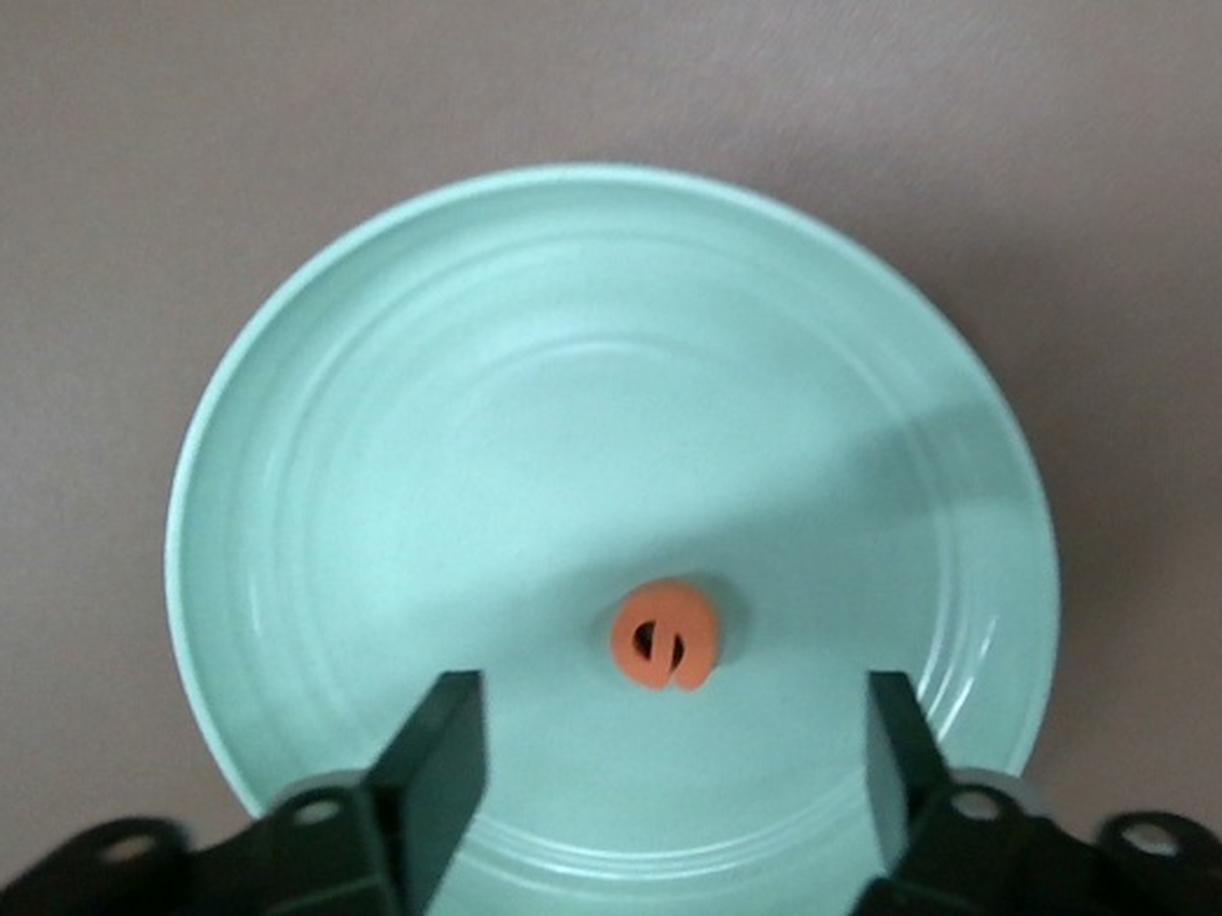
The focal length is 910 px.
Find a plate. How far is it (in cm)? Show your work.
Pixel: (447, 405)
Edges: (167, 542), (1052, 542)
Apparent size = 1052 − 167 = 885 px
Actual size ≈ 19.2 cm
Depth = focal length × actual size / apparent size = 910 × 19.2 / 885 = 19.7 cm
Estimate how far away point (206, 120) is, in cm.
20.3
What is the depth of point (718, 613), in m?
0.215
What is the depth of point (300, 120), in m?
0.202
